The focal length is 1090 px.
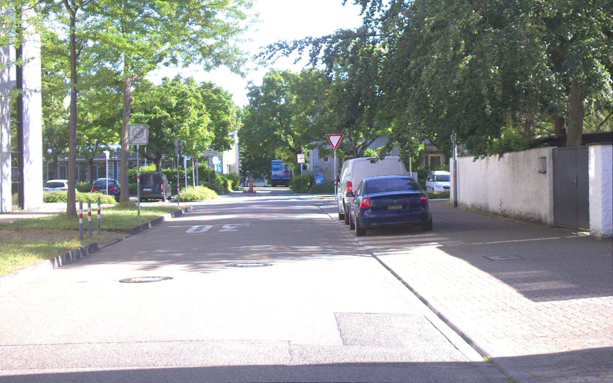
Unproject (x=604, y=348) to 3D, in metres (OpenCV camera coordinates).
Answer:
(2.54, 1.36, 9.27)

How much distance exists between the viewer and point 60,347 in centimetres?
979

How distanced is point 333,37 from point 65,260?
7.92 meters

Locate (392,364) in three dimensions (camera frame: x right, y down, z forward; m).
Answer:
(0.72, 1.42, 8.89)

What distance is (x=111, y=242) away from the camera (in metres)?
25.2

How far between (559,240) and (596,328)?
11.6 meters

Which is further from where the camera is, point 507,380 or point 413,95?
point 413,95

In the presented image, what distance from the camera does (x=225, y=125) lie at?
78.4 metres

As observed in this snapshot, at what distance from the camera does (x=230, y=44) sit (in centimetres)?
4405

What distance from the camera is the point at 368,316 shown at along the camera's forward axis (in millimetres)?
11837

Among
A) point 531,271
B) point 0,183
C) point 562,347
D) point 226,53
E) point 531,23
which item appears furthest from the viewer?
point 226,53

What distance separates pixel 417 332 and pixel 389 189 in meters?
15.4

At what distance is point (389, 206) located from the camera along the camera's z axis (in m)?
25.3

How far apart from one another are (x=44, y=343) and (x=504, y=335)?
4.29 metres

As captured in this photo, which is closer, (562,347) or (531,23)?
(562,347)

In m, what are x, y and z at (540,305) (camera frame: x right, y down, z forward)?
(2.65, 1.31, 12.28)

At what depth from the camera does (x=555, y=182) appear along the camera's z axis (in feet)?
83.2

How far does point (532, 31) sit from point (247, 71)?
83.6 ft

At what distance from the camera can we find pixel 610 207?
2105 cm

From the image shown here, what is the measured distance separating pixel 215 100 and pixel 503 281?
64.4 metres

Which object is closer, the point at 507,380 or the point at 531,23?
the point at 507,380

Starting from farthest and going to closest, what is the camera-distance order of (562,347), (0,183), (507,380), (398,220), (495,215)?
(0,183), (495,215), (398,220), (562,347), (507,380)

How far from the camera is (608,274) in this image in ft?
49.3
